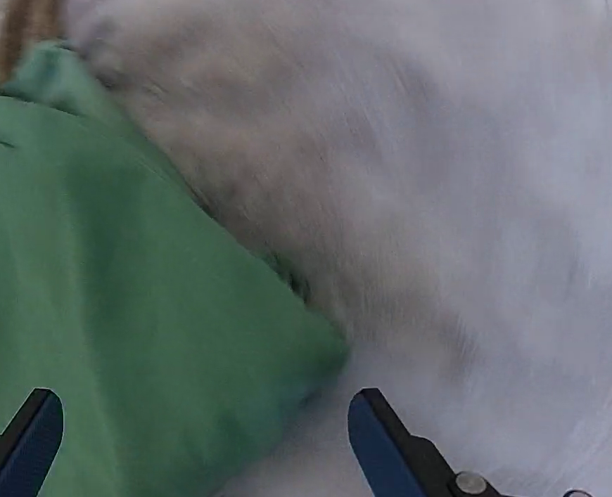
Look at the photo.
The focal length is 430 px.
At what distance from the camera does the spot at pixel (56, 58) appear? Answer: around 7.5 inches
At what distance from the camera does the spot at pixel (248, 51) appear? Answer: around 7.1 inches
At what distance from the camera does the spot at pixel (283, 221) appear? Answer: around 6.4 inches
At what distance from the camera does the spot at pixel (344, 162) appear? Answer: around 6.3 inches
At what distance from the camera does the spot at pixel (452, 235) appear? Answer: around 5.7 inches
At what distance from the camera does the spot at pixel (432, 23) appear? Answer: around 6.1 inches
